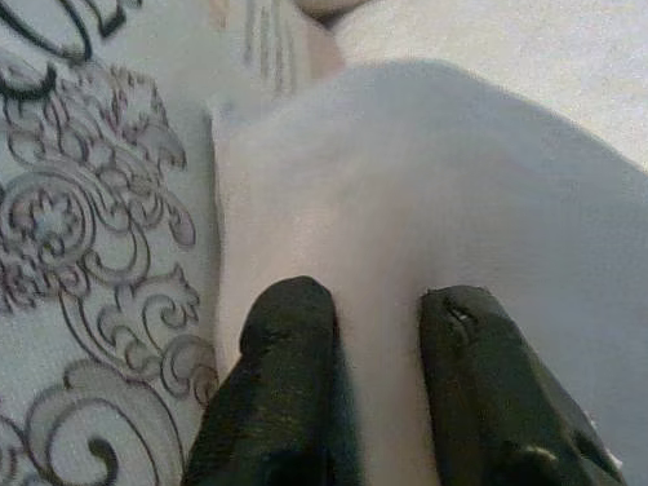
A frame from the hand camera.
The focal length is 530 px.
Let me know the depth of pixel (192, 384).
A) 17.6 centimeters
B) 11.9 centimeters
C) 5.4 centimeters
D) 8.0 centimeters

A

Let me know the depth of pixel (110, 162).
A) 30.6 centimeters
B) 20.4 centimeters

B

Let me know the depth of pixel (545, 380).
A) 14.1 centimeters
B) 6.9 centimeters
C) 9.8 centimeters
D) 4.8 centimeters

B

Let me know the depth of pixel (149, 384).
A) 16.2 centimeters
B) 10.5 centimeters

A

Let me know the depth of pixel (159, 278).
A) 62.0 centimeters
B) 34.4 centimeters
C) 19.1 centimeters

C

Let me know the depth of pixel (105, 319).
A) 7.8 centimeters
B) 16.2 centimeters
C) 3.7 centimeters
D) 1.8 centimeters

B

